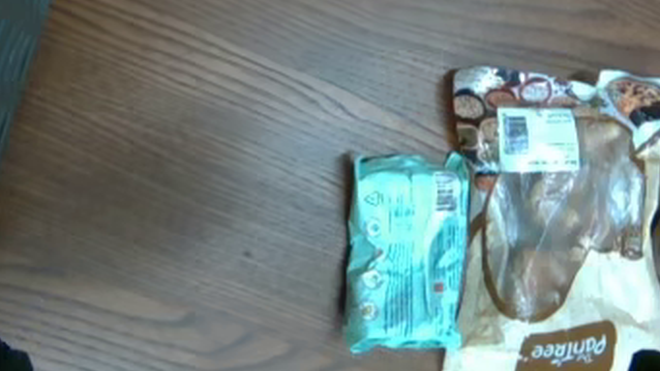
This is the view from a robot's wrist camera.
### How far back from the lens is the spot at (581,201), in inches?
About 15.7in from the camera.

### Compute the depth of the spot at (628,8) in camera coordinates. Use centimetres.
42.8cm.

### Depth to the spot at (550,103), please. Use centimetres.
Around 39.0cm.

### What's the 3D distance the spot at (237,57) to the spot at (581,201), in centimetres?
Around 23.3cm.

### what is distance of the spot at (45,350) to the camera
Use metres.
The camera is 0.372m from the spot at (45,350).

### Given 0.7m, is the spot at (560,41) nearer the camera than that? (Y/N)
Y

